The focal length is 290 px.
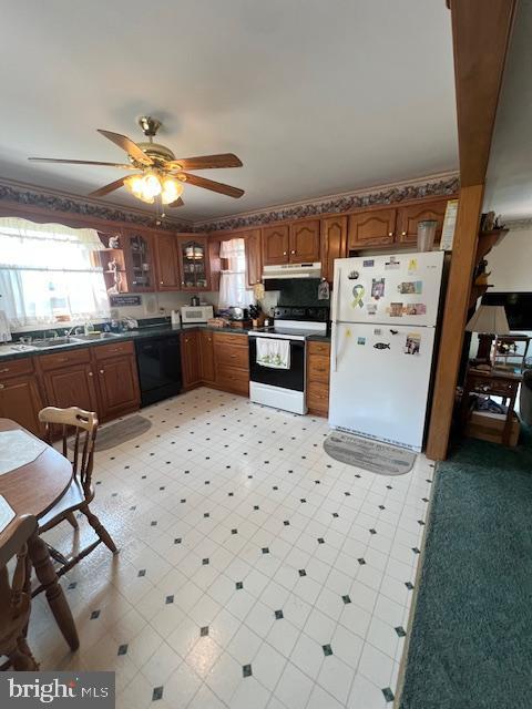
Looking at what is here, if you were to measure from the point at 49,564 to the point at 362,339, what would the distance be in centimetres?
249

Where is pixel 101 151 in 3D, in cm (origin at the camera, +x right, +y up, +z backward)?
(-124, 154, -218)

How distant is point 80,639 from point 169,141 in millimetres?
2846

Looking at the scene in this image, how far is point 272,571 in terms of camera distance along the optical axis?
1553 millimetres

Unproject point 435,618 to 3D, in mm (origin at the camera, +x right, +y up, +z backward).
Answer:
(769, -1202, -1312)

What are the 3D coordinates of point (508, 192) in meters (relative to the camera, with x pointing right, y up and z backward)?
(2.62, 1.76, -3.12)

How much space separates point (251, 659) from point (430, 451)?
199cm

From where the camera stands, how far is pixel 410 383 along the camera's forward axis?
247 cm

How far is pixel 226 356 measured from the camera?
3.94 metres

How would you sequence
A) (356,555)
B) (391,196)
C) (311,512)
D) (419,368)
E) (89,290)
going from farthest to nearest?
(89,290) > (391,196) > (419,368) > (311,512) > (356,555)

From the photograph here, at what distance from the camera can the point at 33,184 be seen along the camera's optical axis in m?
2.77

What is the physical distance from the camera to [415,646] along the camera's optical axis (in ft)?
3.99

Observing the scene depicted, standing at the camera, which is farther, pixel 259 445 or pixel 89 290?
pixel 89 290

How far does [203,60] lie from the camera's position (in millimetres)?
1325

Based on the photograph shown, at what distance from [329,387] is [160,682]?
241 cm

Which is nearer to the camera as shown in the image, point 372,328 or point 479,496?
point 479,496

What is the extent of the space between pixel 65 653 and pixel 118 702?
321 millimetres

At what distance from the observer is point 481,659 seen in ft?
3.82

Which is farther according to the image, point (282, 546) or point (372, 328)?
point (372, 328)

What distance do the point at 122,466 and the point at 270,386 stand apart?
176 centimetres

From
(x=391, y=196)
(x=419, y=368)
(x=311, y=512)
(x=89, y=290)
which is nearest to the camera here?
(x=311, y=512)

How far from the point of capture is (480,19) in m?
0.74

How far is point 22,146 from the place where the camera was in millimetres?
2076
